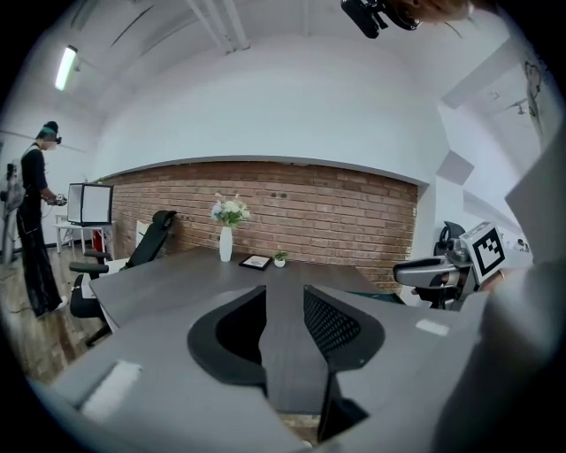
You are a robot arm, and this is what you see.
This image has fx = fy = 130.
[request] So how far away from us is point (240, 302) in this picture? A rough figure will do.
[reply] 0.08m.
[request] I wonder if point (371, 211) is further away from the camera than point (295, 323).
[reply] Yep.
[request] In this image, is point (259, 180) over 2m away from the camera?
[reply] Nope.
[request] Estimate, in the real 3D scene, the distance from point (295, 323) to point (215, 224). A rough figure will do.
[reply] 0.86m.
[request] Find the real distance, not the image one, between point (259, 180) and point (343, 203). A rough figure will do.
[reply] 0.59m.
